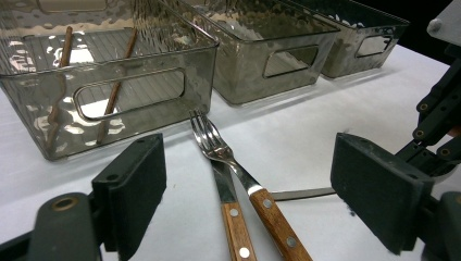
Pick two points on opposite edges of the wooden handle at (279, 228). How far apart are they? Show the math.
True size ≈ 1.3 cm
Opposite edges: (271, 233), (288, 223)
Size in pixels = √((288 − 271)² + (233 − 223)²) = 20 px
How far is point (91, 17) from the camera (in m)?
0.356
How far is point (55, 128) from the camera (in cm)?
16.6
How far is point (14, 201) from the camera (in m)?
0.157
